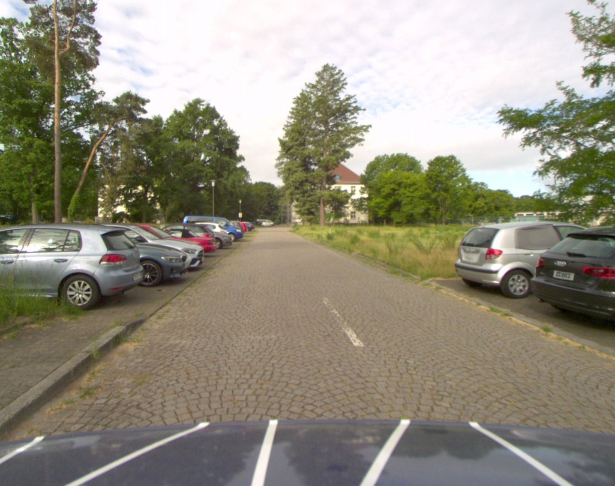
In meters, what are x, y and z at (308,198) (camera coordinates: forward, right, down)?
(70.93, -0.20, -8.14)

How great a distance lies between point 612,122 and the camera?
1048 centimetres

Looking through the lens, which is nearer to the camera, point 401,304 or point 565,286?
point 565,286

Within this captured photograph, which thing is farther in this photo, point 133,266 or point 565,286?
point 133,266

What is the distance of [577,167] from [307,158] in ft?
202

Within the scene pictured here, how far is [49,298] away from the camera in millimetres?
6118

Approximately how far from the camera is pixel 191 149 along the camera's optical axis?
71.9m

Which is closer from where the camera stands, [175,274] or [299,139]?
[175,274]

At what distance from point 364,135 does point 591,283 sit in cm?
6366

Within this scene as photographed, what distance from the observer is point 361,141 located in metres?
71.2

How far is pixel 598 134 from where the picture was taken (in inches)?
426

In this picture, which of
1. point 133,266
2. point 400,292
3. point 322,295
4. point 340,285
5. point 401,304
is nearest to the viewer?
point 133,266

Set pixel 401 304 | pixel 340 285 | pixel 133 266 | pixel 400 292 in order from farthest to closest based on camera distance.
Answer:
1. pixel 340 285
2. pixel 400 292
3. pixel 401 304
4. pixel 133 266

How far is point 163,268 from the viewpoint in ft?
29.5

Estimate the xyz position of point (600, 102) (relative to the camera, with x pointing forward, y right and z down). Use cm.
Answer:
(1306, 918, -447)

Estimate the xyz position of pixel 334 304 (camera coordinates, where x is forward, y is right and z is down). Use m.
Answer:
(8.02, 0.49, 1.23)

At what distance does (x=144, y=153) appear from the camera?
63.5m

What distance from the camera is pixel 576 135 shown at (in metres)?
11.4

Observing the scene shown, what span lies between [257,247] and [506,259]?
16850 millimetres

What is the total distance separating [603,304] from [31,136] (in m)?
56.1

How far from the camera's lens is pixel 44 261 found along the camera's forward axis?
21.2ft

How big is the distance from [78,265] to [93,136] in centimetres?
5177

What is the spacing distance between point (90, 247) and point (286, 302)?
3.84 metres
